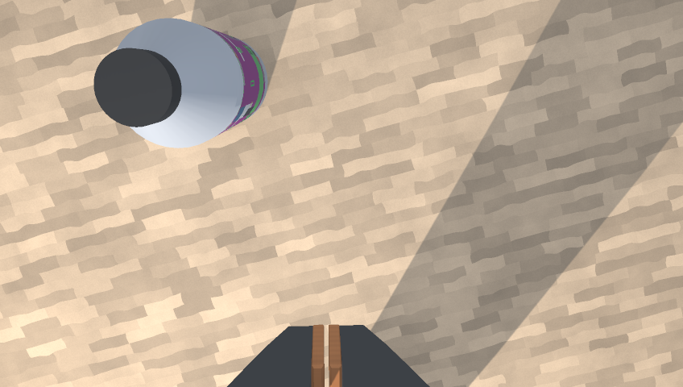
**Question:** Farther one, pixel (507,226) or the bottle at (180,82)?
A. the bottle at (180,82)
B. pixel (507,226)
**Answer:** B.

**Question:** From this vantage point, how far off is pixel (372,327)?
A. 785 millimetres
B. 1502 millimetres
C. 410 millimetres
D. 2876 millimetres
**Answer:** C.

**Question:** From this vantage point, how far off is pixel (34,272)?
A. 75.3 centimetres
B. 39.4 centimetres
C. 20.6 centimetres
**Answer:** B.

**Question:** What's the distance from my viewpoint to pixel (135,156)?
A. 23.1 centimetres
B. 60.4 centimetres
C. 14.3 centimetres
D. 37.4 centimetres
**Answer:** D.

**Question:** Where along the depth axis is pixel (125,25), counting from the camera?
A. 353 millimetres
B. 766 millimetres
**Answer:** A.

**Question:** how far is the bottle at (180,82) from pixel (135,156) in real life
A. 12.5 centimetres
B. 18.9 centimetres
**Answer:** B.

